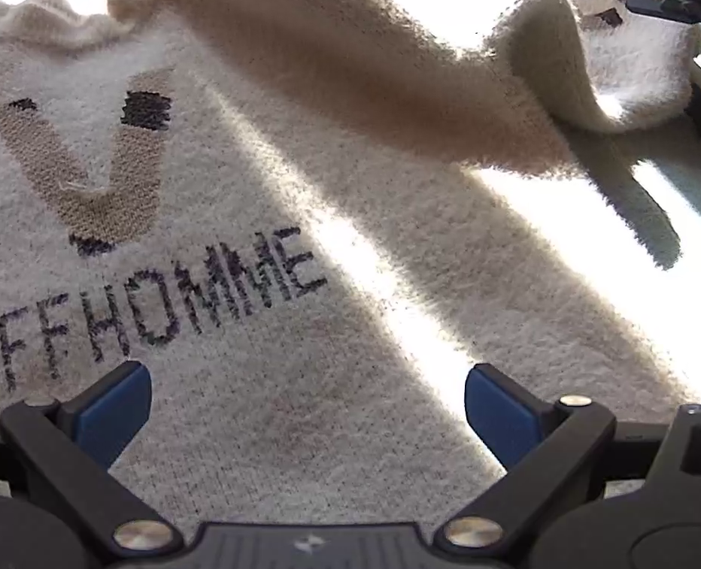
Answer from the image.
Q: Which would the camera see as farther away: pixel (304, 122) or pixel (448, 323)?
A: pixel (304, 122)
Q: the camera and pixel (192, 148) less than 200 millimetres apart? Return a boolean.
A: false
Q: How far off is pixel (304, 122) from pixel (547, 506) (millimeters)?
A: 239 millimetres
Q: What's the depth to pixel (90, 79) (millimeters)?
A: 282 millimetres
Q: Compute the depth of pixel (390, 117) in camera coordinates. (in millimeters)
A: 272 millimetres
